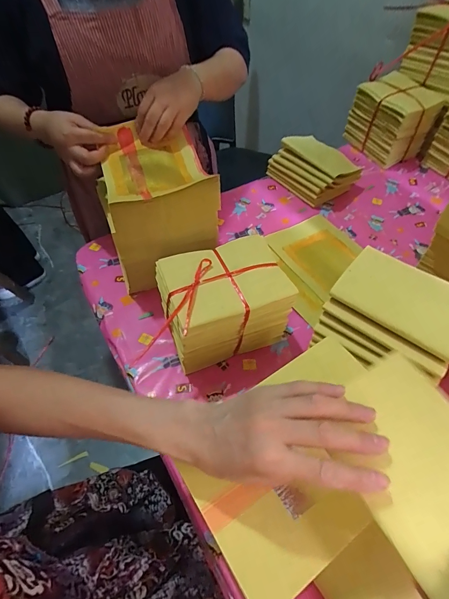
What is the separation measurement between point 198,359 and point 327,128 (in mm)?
1716

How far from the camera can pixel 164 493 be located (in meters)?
0.570

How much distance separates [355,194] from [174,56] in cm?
46.9

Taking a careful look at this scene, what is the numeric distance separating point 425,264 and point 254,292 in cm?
30.8

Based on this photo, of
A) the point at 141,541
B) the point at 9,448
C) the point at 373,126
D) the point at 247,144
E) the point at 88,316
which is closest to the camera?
the point at 141,541

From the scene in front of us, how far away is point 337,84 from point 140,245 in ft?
5.332

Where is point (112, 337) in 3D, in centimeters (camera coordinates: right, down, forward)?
(-18.1, 6.2, 55.1)

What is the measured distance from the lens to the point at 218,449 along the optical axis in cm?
26.5

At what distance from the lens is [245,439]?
254 mm

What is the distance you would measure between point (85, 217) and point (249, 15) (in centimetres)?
101.7

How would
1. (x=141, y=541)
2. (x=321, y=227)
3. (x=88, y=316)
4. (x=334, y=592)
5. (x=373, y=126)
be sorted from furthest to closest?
(x=88, y=316), (x=373, y=126), (x=321, y=227), (x=141, y=541), (x=334, y=592)

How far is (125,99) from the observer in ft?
2.124

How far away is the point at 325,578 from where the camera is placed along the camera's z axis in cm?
34.1

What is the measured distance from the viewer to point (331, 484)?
0.778 feet

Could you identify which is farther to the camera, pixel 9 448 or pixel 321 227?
pixel 9 448

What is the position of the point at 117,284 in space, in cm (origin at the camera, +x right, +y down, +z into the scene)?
(-19.6, -2.7, 62.7)

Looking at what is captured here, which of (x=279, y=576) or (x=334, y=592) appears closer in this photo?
(x=279, y=576)

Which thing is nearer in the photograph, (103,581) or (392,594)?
(392,594)

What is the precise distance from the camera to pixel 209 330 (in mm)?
437

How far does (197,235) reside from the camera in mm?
533

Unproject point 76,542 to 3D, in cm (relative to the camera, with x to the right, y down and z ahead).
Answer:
(-18.5, 30.4, 42.6)

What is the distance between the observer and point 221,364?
0.525m

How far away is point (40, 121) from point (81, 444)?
100.1 centimetres
